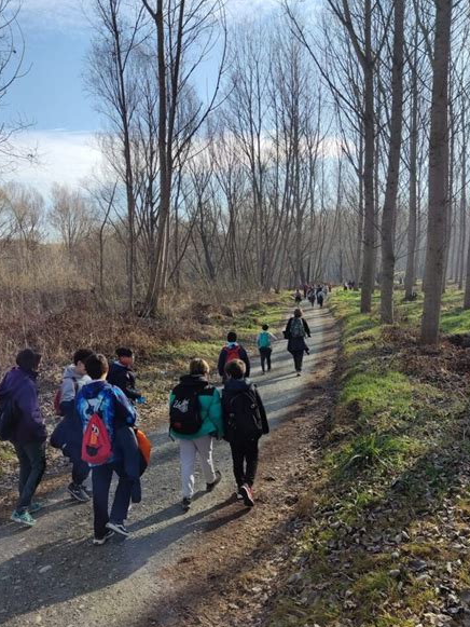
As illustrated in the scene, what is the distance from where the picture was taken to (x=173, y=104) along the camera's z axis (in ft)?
52.9

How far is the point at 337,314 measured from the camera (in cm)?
2628

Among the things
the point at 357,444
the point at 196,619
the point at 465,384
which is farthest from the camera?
the point at 465,384

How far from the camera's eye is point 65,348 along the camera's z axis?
1185cm

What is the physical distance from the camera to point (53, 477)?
6.53 meters

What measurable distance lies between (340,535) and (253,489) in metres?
1.77

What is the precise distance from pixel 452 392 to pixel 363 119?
12.4 metres

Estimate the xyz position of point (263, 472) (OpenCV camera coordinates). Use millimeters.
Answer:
(408, 2264, 6580)

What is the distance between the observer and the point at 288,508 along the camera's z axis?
214 inches

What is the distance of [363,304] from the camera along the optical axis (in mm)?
22391

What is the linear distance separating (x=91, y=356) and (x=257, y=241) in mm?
40985

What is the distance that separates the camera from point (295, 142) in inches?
1540

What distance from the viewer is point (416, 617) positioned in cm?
309

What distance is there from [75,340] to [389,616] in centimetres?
1064

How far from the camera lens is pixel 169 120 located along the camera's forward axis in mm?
16388

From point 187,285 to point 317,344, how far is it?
13003 millimetres

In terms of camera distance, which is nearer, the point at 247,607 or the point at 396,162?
the point at 247,607

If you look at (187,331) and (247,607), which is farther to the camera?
(187,331)

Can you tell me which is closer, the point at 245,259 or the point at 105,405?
the point at 105,405

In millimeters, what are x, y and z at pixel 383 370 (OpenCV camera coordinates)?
(3157, 1217, 9831)

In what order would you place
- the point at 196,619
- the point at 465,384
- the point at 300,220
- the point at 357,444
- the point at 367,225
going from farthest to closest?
the point at 300,220 → the point at 367,225 → the point at 465,384 → the point at 357,444 → the point at 196,619

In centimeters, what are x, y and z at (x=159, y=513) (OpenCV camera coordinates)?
(-89, 234, 540)

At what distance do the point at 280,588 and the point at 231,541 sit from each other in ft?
3.14
